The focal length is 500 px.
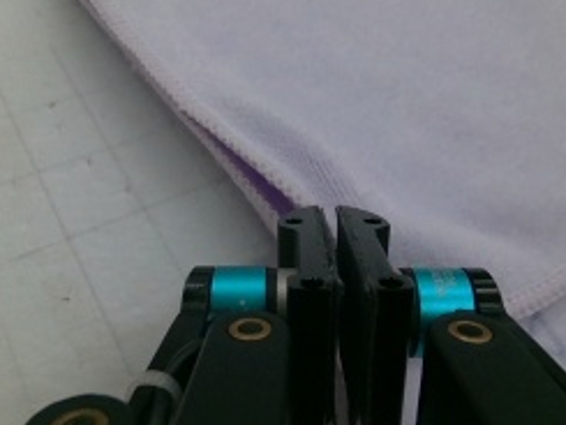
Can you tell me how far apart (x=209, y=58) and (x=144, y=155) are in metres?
0.05

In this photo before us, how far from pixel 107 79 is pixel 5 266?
0.07 metres

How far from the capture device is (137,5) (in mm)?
180

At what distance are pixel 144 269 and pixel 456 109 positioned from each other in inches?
4.93

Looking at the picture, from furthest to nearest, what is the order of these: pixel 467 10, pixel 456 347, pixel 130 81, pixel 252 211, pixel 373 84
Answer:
pixel 467 10
pixel 373 84
pixel 130 81
pixel 252 211
pixel 456 347

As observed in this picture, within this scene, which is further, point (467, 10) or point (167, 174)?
point (467, 10)

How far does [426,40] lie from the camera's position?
0.20m

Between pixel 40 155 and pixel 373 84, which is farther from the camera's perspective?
pixel 373 84

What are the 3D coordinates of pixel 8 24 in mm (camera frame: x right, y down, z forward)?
(-92, -63, 169)

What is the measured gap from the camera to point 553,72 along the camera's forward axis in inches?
8.04

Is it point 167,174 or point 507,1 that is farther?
point 507,1

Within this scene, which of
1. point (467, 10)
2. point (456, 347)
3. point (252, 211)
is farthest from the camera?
point (467, 10)

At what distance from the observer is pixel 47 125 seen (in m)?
0.14

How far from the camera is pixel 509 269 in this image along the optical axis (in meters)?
0.13

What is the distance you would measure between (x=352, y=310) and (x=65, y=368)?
6.3 cm

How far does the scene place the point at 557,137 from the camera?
17.9cm

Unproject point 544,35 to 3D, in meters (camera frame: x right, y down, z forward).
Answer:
(0.113, -0.077, 0.220)

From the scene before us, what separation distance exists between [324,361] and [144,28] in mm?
138

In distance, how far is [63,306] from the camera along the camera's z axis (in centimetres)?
11.3

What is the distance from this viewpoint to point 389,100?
0.18 meters

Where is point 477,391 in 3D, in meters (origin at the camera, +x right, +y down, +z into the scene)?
(0.023, 0.021, 0.059)

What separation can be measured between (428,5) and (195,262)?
16.1 centimetres

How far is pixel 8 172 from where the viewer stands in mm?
133
